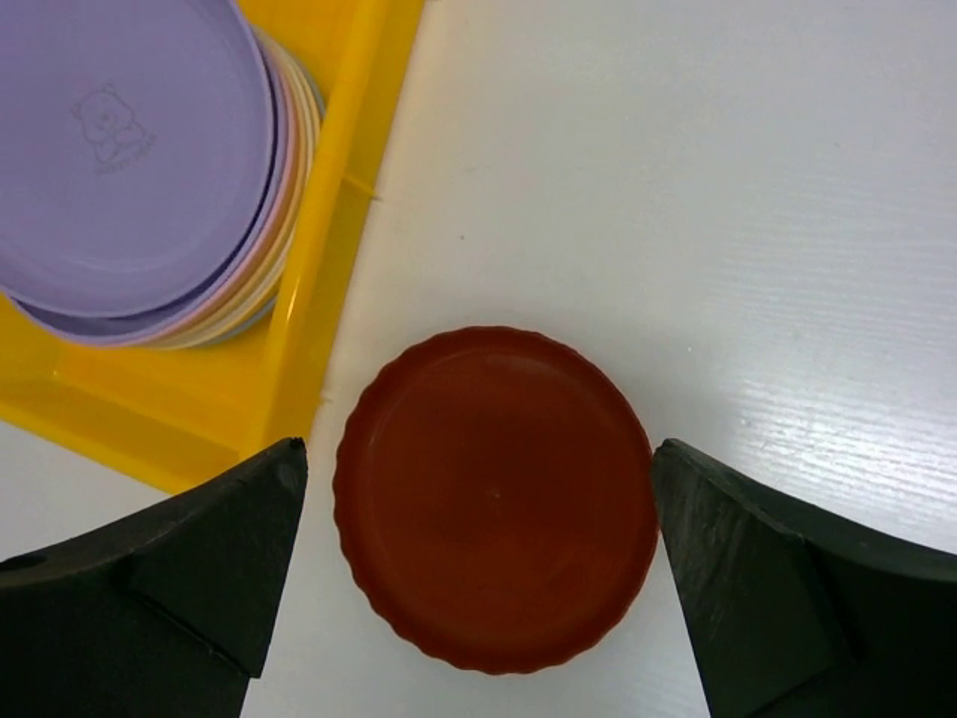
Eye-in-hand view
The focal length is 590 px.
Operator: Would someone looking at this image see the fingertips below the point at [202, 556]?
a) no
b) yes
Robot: a
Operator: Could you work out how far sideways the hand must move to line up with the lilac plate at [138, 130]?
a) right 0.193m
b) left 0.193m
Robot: b
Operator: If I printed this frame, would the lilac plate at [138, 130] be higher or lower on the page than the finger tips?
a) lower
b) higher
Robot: b
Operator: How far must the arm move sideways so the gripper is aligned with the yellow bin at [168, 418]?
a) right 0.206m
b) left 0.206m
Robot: b
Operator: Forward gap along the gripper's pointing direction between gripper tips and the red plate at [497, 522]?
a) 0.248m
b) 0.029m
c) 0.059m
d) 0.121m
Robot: c
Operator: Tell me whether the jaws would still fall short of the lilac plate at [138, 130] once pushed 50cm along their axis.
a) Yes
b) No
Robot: b
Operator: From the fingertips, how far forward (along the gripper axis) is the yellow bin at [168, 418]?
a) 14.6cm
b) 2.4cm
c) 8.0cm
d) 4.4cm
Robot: a
